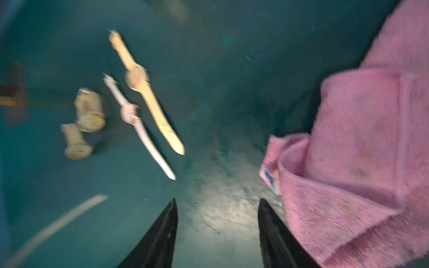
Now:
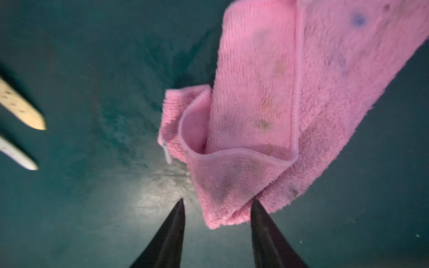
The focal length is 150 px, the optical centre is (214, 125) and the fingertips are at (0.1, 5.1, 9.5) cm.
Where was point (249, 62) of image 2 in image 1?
[347, 119]
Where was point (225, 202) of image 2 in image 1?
[317, 241]
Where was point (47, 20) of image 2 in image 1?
[194, 90]
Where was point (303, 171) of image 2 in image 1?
[419, 231]
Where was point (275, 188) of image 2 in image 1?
[383, 241]
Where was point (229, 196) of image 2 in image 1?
[321, 234]
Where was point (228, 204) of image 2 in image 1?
[321, 244]
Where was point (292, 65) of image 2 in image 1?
[395, 124]
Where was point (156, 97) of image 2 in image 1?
[258, 140]
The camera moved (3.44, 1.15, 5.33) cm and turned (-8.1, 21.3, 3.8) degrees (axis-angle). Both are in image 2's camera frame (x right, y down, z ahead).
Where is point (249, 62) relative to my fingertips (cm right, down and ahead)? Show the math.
In image 1: (347, 119)
Lens distortion: small, but non-square pixels can throw off triangulation
Estimated depth ≈ 10.3 cm
Right of the camera ≈ 2.4 cm
Down from the camera ≈ -4.0 cm
Offset = (right, down, depth) - fingertips = (2.4, -4.0, 10.3) - (0.1, 5.1, 9.5) = (2.3, -9.1, 0.8) cm
If I closed now, would that point be between the fingertips? no
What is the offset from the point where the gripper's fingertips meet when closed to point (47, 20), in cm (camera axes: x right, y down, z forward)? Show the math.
In image 1: (194, 90)
Lens distortion: small
With the camera's turn undone = (194, 90) rotated by (8.1, -21.3, -3.8) degrees = (125, 64)
Parallax in x = 125 - 47 = 78 px
Pixels from centre = 125 - 214 = -89 px
Depth = (focal length · move right - pixels from centre · move ahead) / parallax = (150 · 3.44 - (-89) · 5.33) / 78 = (516 - (-474.37)) / 78 = 990.37 / 78 = 12.7 cm
Right of the camera ≈ -14.2 cm
Down from the camera ≈ -8.2 cm
Offset = (right, down, depth) - fingertips = (-14.2, -8.2, 12.7) - (0.1, 5.1, 9.5) = (-14.3, -13.3, 3.2) cm
If I closed now, would that point be between the fingertips? no
